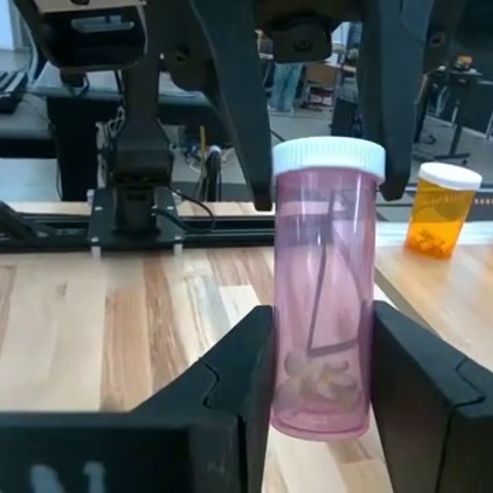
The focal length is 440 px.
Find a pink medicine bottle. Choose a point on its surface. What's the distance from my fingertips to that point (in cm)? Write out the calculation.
Where the fingertips would meet: pixel (315, 323), depth ≈ 10.9 cm
Pink medicine bottle: pixel (323, 280), depth ≈ 10.2 cm
Ahead = object depth - fingertip depth = 10.2 - 10.9 = -0.7 cm
Right of the fingertips ≈ 0.1 cm
Down from the fingertips ≈ -1.1 cm
Straight-line distance = √(ahead² + right² + down²) = √((-0.7)² + 0.1² + (-1.1)²) = 1.3 cm
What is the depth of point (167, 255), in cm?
60.9
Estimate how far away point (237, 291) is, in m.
0.548
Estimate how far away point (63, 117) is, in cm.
86.8
